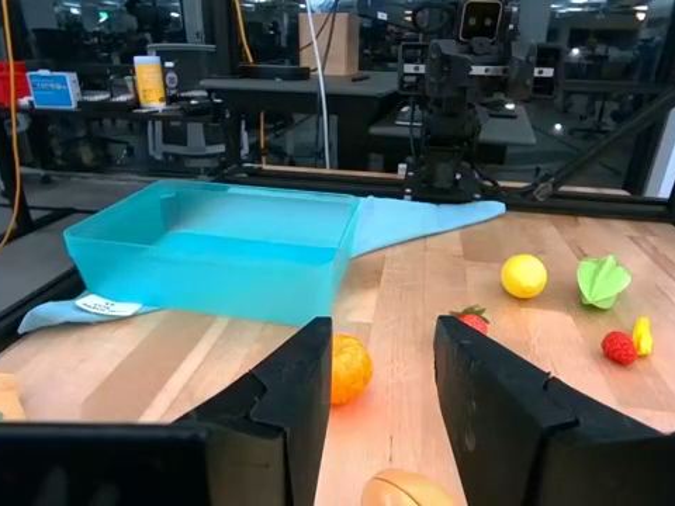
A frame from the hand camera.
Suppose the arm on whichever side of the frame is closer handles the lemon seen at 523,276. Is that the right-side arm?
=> Yes.
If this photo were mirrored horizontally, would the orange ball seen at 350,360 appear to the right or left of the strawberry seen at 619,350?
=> Right.
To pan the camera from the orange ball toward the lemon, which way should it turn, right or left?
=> Right.
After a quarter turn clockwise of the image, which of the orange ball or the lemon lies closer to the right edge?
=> The lemon.
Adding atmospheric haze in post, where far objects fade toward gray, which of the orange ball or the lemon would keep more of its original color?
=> The orange ball.
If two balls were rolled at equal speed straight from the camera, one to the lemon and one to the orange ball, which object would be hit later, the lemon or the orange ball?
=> The lemon.
